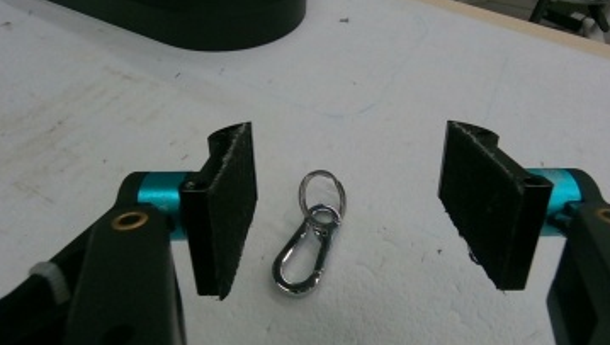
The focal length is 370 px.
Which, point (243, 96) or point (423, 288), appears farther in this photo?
point (243, 96)

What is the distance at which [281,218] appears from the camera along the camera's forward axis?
191 millimetres

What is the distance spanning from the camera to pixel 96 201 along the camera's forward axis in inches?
7.68

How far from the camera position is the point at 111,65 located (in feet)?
0.900

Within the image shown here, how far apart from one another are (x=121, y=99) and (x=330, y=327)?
0.198 meters

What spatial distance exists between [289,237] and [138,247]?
0.397ft

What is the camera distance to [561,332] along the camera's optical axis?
7.0 cm

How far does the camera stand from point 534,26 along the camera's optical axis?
1.099 feet

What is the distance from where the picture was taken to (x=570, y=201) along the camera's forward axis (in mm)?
78

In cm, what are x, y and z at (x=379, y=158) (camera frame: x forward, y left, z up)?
(21.9, -4.5, 0.8)

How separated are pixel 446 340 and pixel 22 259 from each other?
0.191m

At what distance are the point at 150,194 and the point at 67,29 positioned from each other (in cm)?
29.8

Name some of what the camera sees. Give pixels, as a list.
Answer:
- keyring clip (308, 235)

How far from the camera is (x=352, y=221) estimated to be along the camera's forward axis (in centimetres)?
19.0

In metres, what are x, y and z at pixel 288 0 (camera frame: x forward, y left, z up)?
(0.288, 0.013, 0.134)

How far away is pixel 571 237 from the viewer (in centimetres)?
7.0

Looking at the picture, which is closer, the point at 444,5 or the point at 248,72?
the point at 248,72

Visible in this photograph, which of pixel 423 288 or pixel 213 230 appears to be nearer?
pixel 213 230
